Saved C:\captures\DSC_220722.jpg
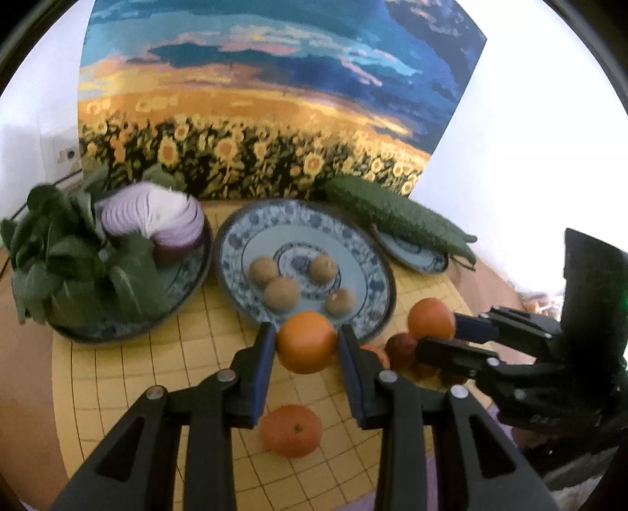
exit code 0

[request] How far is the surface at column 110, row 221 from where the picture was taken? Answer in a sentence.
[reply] The camera depth at the surface at column 110, row 221 is 13 cm.
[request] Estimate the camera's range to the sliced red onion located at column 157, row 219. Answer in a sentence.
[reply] The camera sees the sliced red onion located at column 157, row 219 at a depth of 15 cm.
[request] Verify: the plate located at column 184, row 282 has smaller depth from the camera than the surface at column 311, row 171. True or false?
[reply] true
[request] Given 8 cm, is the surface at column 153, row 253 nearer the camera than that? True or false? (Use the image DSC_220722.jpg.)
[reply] false
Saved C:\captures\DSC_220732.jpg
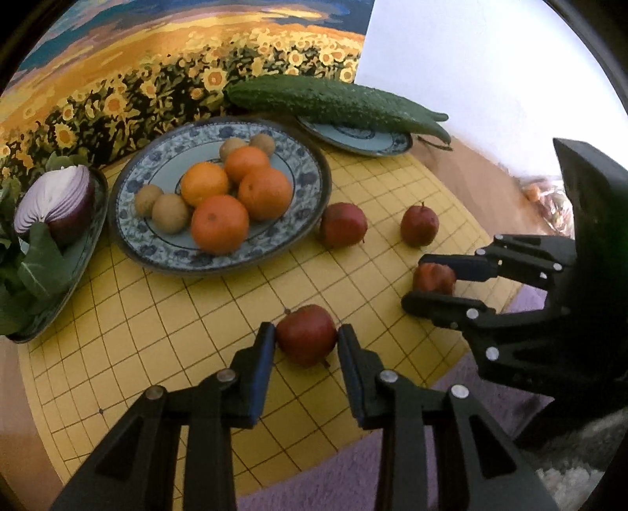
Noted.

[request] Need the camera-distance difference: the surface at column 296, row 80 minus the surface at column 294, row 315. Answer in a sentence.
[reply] Behind the surface at column 294, row 315, at a greater camera distance, sits the surface at column 296, row 80, by 8 cm.
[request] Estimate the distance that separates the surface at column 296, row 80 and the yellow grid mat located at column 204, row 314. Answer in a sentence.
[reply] The distance separating the surface at column 296, row 80 and the yellow grid mat located at column 204, row 314 is roughly 24 cm.
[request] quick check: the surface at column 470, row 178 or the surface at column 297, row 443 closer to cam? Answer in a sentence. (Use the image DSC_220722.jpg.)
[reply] Depth-wise, of the surface at column 470, row 178 and the surface at column 297, row 443, the nearer is the surface at column 297, row 443.
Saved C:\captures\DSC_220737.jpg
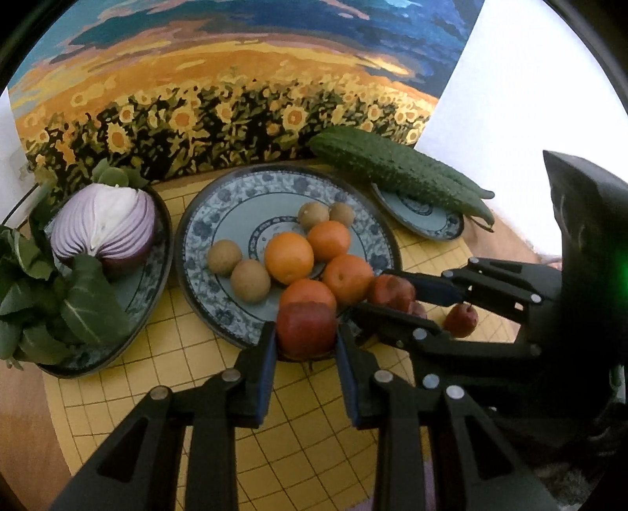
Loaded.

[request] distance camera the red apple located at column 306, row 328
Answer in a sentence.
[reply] The red apple located at column 306, row 328 appears at a camera distance of 10 cm.
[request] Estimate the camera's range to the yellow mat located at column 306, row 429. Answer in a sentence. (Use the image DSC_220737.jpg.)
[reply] The distance from the camera to the yellow mat located at column 306, row 429 is 13 cm.
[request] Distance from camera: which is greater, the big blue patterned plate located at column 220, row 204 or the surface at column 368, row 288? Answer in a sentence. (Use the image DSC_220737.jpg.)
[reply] Comparing the big blue patterned plate located at column 220, row 204 with the surface at column 368, row 288, the object at greater depth is the big blue patterned plate located at column 220, row 204.
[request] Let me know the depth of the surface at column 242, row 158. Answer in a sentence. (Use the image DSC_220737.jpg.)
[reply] The camera sees the surface at column 242, row 158 at a depth of 23 cm.
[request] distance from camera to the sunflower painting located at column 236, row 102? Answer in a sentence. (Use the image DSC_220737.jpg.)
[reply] The sunflower painting located at column 236, row 102 lies at roughly 17 cm from the camera.
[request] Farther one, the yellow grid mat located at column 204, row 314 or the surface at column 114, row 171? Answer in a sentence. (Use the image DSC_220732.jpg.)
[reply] Comparing the surface at column 114, row 171 and the yellow grid mat located at column 204, row 314, the more distant object is the surface at column 114, row 171.
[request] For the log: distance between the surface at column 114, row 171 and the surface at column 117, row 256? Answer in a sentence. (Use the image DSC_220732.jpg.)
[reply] The straight-line distance between the surface at column 114, row 171 and the surface at column 117, row 256 is 11 cm.
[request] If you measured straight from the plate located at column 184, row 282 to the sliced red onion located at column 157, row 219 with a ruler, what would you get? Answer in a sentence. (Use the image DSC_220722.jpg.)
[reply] The Euclidean distance from the plate located at column 184, row 282 to the sliced red onion located at column 157, row 219 measures 5 cm.
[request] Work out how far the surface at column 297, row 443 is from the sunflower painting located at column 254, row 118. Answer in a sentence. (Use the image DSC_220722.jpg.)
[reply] A straight line from the surface at column 297, row 443 to the sunflower painting located at column 254, row 118 would be 27 cm long.
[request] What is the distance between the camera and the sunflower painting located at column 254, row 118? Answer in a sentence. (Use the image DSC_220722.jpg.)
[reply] The sunflower painting located at column 254, row 118 has a depth from the camera of 21 cm.
